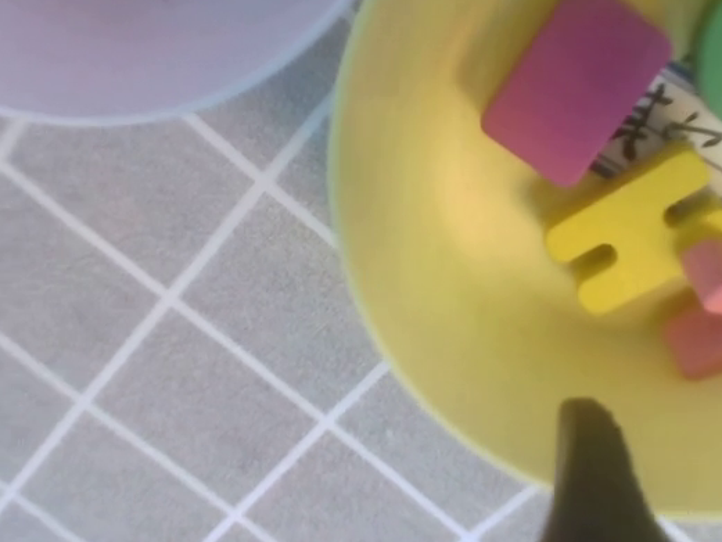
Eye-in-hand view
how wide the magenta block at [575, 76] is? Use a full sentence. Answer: The breadth of the magenta block at [575, 76] is about 2.3cm.
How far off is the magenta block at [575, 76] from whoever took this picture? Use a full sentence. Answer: Measured from the camera, the magenta block at [575, 76] is 15.7cm away.
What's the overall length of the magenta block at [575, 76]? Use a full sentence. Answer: Tip to tip, the magenta block at [575, 76] measures about 3.3cm.
